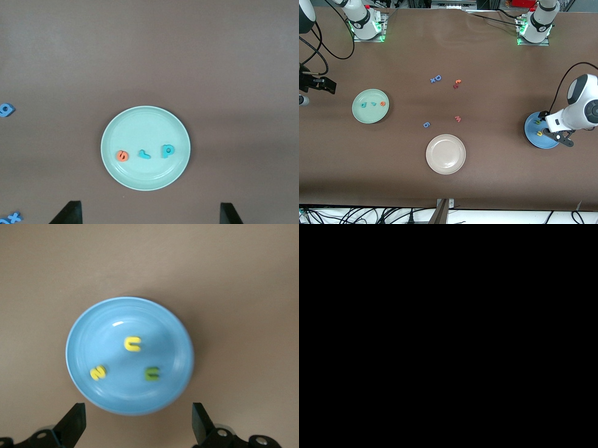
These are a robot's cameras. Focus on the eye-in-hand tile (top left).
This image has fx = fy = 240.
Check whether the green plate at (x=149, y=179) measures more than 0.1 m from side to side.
yes
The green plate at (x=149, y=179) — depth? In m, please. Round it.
about 0.55 m
